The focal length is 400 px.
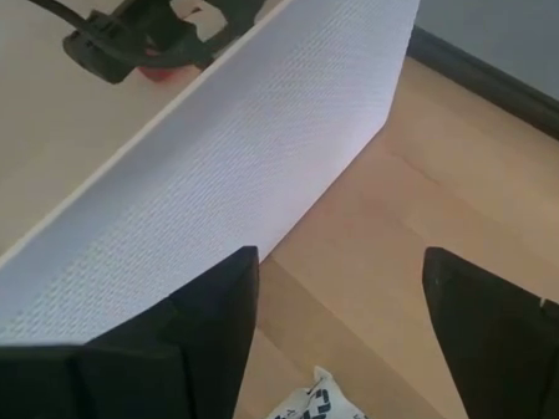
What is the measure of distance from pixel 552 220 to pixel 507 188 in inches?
1.66

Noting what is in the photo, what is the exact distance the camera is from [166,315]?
0.070 m

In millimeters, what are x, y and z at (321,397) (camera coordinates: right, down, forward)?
(28, 122, 262)

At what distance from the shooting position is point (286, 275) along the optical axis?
33.2 cm

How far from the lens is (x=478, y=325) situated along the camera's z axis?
7.6cm

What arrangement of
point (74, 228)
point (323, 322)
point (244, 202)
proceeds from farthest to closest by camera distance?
point (323, 322), point (244, 202), point (74, 228)

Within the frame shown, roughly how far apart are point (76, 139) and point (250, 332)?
1.248ft

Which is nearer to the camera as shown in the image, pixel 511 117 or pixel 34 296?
pixel 34 296

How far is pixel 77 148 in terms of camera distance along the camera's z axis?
40.7 cm

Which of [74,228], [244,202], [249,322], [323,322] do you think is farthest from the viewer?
[323,322]

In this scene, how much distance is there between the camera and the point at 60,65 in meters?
0.397

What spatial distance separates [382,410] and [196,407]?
0.255 meters

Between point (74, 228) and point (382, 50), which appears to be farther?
point (382, 50)

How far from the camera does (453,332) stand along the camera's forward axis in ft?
0.283

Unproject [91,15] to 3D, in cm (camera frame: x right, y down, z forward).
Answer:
(-12.1, -12.5, 26.4)

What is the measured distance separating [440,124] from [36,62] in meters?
0.377

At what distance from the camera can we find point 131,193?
0.150m

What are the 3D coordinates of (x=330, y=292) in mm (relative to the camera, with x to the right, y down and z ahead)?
(41, 66, 319)

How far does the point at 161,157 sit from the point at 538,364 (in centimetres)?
13.0

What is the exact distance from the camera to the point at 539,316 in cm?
6.5

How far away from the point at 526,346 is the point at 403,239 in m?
0.271

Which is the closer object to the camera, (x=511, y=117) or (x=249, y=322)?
(x=249, y=322)

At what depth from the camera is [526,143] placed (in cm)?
34.0
